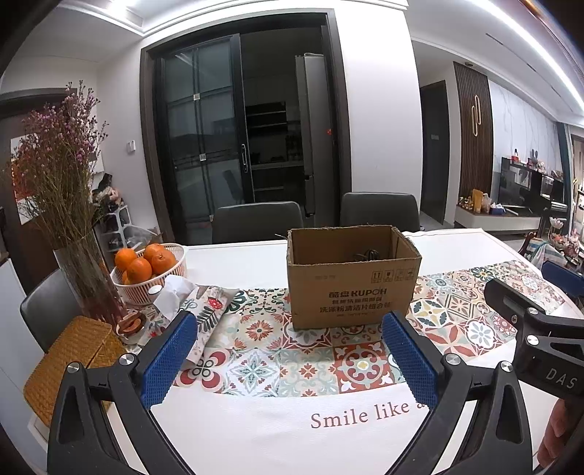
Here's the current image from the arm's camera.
* **the point at (185,70) depth value:** 1.19 metres
* **camera depth of the point at (472,204):** 2.00 metres
* **more distant: the point at (301,55) or the point at (460,132):** The point at (460,132)
